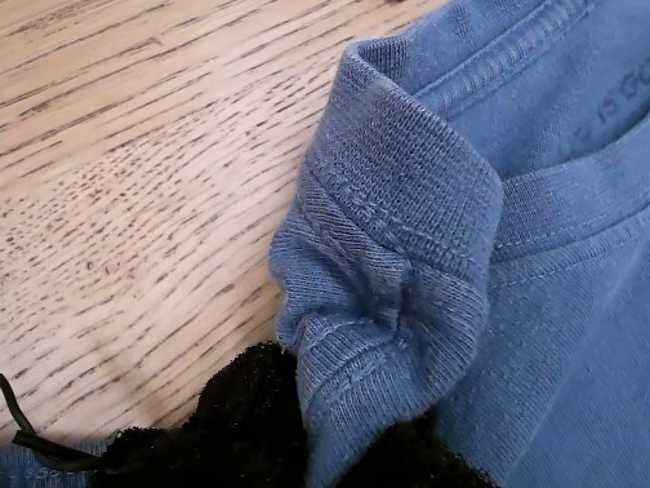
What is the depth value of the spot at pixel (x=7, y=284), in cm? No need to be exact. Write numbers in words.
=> Eight centimetres.
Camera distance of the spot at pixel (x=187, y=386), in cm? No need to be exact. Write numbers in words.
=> Eight centimetres.
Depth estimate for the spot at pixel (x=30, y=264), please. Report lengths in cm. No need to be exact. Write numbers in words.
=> Eight centimetres.
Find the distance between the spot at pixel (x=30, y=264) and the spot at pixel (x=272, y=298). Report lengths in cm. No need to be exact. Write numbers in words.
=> Four centimetres.
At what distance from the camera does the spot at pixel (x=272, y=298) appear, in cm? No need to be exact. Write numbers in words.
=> Nine centimetres.
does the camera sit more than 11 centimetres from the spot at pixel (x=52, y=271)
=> No.
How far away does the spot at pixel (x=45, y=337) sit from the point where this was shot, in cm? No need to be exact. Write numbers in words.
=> Eight centimetres.
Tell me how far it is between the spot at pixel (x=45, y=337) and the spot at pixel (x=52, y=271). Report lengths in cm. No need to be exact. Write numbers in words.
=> One centimetre.
